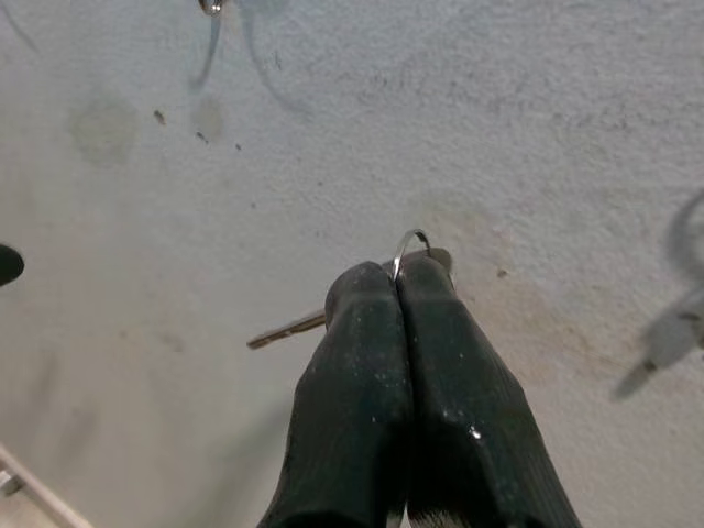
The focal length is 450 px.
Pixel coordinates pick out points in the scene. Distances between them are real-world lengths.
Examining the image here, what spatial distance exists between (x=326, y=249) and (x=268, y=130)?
6.5cm

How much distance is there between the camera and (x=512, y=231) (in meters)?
0.174

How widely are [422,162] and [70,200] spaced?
30.2cm

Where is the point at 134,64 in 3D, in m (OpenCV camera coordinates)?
(-0.122, -0.108, 0.249)

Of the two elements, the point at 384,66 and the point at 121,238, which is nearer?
the point at 384,66

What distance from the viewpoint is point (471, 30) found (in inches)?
6.02

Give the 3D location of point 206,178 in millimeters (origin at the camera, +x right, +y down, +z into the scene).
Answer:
(-84, -45, 257)

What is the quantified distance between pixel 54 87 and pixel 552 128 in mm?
315

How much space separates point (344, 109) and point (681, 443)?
0.626ft

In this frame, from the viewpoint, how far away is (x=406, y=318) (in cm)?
7.5

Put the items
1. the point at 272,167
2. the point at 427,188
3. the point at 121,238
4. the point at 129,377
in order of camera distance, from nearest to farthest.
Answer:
the point at 427,188 < the point at 272,167 < the point at 121,238 < the point at 129,377

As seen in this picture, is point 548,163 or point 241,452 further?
point 241,452

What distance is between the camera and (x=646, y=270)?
6.05 inches

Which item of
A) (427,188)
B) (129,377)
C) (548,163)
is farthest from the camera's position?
(129,377)

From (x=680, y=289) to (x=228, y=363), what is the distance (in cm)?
27.6

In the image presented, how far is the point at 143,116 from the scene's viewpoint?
26.4cm

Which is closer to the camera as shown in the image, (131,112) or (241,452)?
(131,112)

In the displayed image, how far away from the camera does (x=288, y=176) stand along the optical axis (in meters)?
0.223

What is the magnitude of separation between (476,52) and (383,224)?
0.081 meters

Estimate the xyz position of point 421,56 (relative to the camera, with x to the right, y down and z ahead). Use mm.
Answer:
(26, -75, 165)

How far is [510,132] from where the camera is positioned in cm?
15.9

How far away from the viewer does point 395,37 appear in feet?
0.550

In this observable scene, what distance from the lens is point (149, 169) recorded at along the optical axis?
0.925 ft
